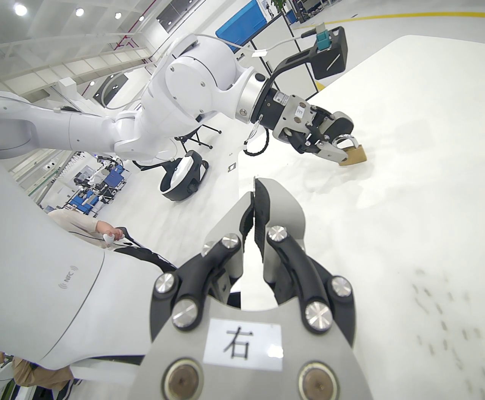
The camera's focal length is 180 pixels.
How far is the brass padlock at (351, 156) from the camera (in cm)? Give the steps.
Physical size: about 3.2 cm
Opposite edges: (349, 146), (353, 164)
Size in the image = sqrt((353 - 349)^2 + (164 - 146)^2) = 18 px
Distance = focal length * physical size / size in the image = 180 * 3.2 / 18 = 32.0 cm
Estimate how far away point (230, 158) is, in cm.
243.8
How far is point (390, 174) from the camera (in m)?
0.256
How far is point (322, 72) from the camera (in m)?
0.206
